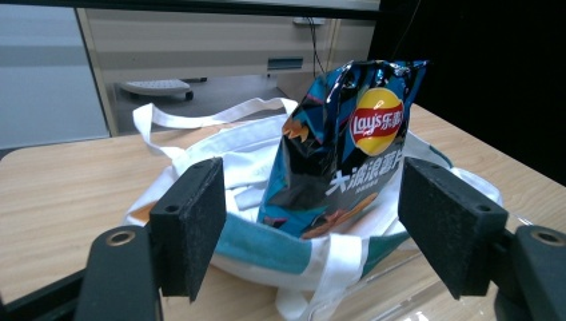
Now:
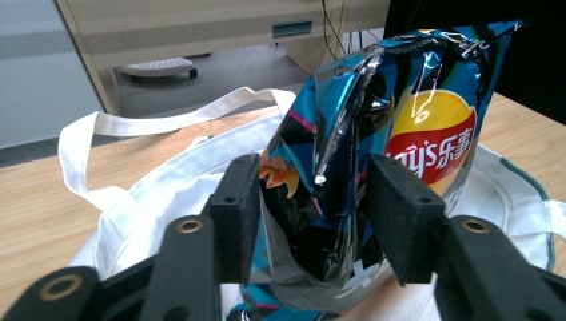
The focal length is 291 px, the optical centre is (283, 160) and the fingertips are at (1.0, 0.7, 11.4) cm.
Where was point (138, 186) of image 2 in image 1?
[190, 150]
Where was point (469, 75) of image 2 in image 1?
[399, 83]
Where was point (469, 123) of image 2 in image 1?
[399, 108]
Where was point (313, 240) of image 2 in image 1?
[315, 158]
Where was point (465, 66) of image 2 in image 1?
[397, 78]
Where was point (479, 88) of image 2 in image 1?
[405, 92]
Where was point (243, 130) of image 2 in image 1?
[260, 123]
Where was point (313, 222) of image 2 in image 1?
[316, 150]
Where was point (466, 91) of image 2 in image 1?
[397, 91]
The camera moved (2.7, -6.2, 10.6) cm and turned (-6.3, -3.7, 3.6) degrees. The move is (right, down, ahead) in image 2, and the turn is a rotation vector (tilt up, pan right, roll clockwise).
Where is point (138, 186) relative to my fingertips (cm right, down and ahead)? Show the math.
Same point in image 1: (190, 150)
Lens distortion: small
With the camera's turn undone = (190, 150) rotated by (6.3, 3.7, -3.6) degrees = (208, 123)
Parallax in x = 208 - 138 = 70 px
Pixels from centre = 208 - 283 = -75 px
Depth = (focal length * move right - pixels from centre * move ahead) / parallax = (291 * 2.7 - (-75) * 10.6) / 70 = (785.7 - (-795)) / 70 = 1580.7 / 70 = 22.6 cm
Right of the camera = (x - centre x) * depth / focal length = (138 - 283) * 22.6 / 291 = -11.3 cm
Down from the camera = (y - centre y) * depth / focal length = (186 - 160) * 22.6 / 291 = 2.0 cm
From the fingertips = (right, down, depth) - fingertips = (-11.3, 2.0, 22.6) - (1.0, 0.7, 11.4) = (-12.3, 1.3, 11.2) cm
Is that point where the fingertips would close? no
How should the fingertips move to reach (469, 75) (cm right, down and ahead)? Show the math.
Same point in image 1: (399, 83)
Lens distortion: small
With the camera's turn undone = (399, 83) rotated by (6.3, 3.7, -3.6) degrees = (420, 36)
Parallax in x = 420 - 469 = -49 px
Pixels from centre = 420 - 283 = 137 px
Depth = (focal length * move right - pixels from centre * move ahead) / parallax = (291 * 2.7 - 137 * 10.6) / (-49) = (785.7 - 1452.2) / (-49) = -666.5 / (-49) = 13.6 cm
Right of the camera = (x - centre x) * depth / focal length = (469 - 283) * 13.6 / 291 = 8.7 cm
Down from the camera = (y - centre y) * depth / focal length = (75 - 160) * 13.6 / 291 = -4.0 cm
From the fingertips = (right, down, depth) - fingertips = (8.7, -4.0, 13.6) - (1.0, 0.7, 11.4) = (7.7, -4.7, 2.2) cm
Is that point where the fingertips would close? no
